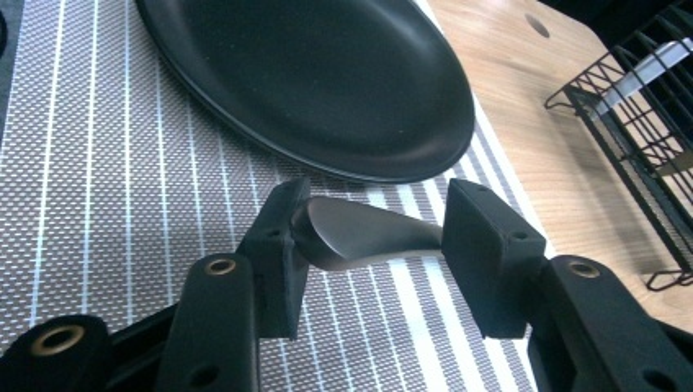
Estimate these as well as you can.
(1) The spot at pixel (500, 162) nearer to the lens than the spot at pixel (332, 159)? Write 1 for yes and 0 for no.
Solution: 0
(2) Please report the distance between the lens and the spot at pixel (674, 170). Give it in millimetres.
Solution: around 327 millimeters
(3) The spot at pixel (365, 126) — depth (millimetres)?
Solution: around 212 millimeters
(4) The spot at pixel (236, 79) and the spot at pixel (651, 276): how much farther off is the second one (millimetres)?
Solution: around 125 millimeters
